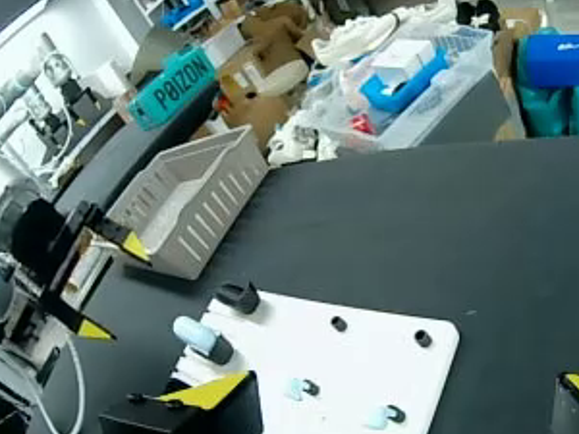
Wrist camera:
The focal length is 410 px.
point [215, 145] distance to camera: 0.70 meters
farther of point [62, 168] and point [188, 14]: point [188, 14]
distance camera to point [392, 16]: 1.05 meters
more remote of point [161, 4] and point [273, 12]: point [161, 4]
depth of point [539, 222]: 0.29 meters
